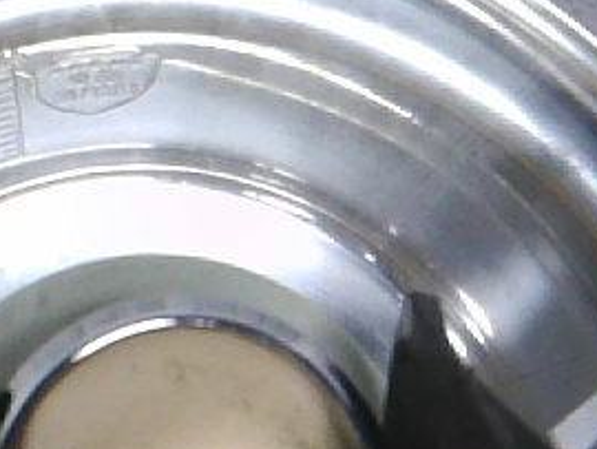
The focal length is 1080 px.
**Question:** Say the depth of the surface at (295, 447). Use cm. Answer in JSON.
**Answer:** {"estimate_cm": 10.9}

**Question:** Tell me the distance from the camera to the surface at (23, 326). Use cm. Answer in JSON.
**Answer:** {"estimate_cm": 19.0}

**Question:** I'd like the distance from the camera to the surface at (127, 408). Use cm. Answer in JSON.
**Answer:** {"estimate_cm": 10.8}

**Question:** So which is further, the surface at (538, 370) or the surface at (215, 394)? Answer in JSON.
**Answer:** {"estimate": "surface at (538, 370)"}

**Question:** Would you say the surface at (467, 164) sits under 40 cm away from the camera? Answer in JSON.
**Answer:** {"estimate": true}

**Question:** What distance is the surface at (273, 113) from the camera at in cm? Answer in JSON.
**Answer:** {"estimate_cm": 20.2}

**Question:** Length of the straight line joining the surface at (273, 113) and the surface at (538, 370) in cm? Answer in JSON.
**Answer:** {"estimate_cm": 7.1}

